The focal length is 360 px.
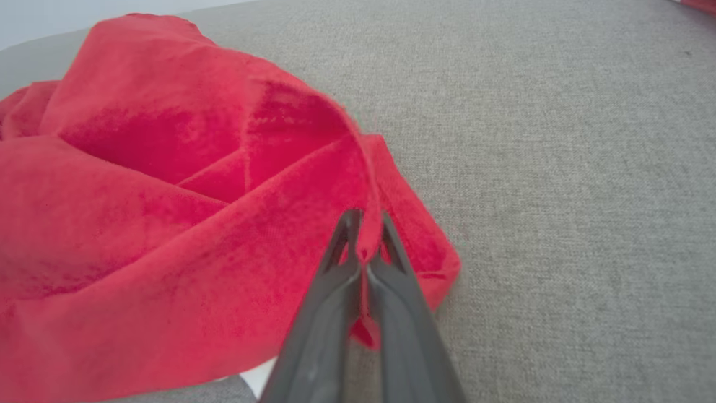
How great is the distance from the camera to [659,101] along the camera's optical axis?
0.140 meters

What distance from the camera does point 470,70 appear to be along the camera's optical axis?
0.570 feet

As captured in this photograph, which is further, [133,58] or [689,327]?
[133,58]

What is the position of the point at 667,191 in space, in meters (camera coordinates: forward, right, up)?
(0.118, 0.109, 0.003)

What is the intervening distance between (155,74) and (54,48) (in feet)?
0.921

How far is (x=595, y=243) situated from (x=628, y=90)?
0.083 m

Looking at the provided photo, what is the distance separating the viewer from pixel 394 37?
8.14 inches

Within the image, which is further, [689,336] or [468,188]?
[468,188]

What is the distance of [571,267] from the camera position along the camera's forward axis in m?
0.110

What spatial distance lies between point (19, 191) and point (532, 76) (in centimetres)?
21.3

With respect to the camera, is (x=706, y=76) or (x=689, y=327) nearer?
(x=689, y=327)

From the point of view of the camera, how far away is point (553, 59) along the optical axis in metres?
0.168

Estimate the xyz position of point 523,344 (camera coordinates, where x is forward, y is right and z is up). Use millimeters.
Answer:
(101, 47, -41)

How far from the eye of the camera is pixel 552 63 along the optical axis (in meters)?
0.166

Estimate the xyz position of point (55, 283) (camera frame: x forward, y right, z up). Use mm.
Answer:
(129, -107, -29)

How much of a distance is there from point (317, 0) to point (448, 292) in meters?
0.248

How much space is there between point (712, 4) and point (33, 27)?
0.852 m

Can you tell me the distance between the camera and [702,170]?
119mm

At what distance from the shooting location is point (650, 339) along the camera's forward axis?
0.317 ft

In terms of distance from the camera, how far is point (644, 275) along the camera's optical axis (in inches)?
4.15

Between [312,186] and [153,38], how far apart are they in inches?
4.67
